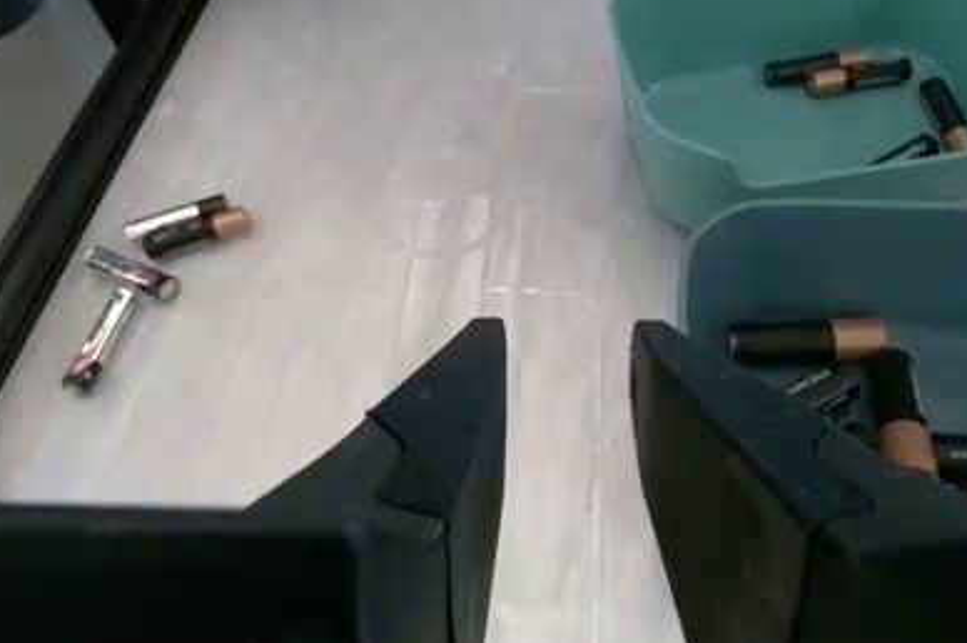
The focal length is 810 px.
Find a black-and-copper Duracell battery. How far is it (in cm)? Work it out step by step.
Location: (88, 367)
Endpoints: (72, 392), (130, 290)
Size in pixels = √((130 - 72)² + (392 - 290)²) = 117 px
Real size ≈ 4.5 cm
Distance from the camera = focal length · real size / size in pixels = 810 · 4.5 / 117 = 31.2 cm
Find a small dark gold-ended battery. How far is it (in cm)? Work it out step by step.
Location: (828, 337)
Endpoints: (728, 347), (885, 337)
Size in pixels = √((885 - 728)² + (347 - 337)²) = 157 px
Real size ≈ 5.0 cm
Distance from the camera = focal length · real size / size in pixels = 810 · 5.0 / 157 = 25.8 cm
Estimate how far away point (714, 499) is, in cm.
7.3
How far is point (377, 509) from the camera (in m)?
0.059
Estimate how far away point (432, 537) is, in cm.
5.8
